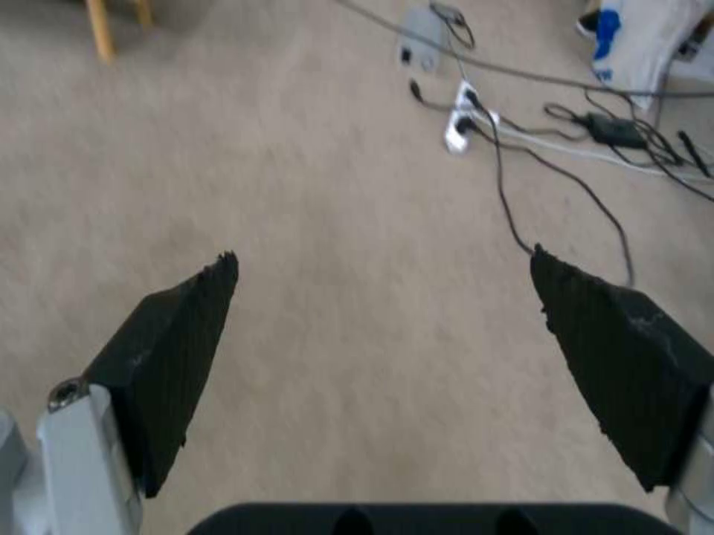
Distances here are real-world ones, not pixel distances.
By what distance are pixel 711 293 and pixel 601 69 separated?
0.728 meters

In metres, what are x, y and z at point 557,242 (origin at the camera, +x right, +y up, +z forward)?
(0.453, 0.044, 0.819)

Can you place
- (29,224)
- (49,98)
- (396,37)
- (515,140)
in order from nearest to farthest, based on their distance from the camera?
(29,224) → (49,98) → (515,140) → (396,37)

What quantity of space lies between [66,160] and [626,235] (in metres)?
1.253

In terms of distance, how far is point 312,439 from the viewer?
52.7 cm

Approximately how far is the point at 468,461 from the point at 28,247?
777 millimetres

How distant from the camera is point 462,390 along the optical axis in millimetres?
601

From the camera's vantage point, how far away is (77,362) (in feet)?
1.745

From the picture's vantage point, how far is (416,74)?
110.1 centimetres

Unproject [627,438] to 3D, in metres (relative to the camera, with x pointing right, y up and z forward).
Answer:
(0.067, -0.031, 0.089)

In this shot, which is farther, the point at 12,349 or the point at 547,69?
the point at 547,69

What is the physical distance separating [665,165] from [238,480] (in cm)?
128.1

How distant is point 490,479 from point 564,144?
81.4cm

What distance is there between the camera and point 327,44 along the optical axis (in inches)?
44.15

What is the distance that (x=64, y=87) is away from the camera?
0.840 meters

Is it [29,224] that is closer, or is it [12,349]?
[12,349]

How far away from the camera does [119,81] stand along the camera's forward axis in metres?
0.879

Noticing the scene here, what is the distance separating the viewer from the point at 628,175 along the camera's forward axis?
0.999 m

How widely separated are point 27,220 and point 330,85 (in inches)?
27.73

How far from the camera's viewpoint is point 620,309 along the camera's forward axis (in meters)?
0.089

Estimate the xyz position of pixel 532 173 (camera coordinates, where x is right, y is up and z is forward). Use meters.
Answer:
(0.455, 0.185, 0.938)

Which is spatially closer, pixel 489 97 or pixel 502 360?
pixel 502 360

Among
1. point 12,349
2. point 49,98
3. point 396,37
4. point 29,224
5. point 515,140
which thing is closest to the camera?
point 12,349
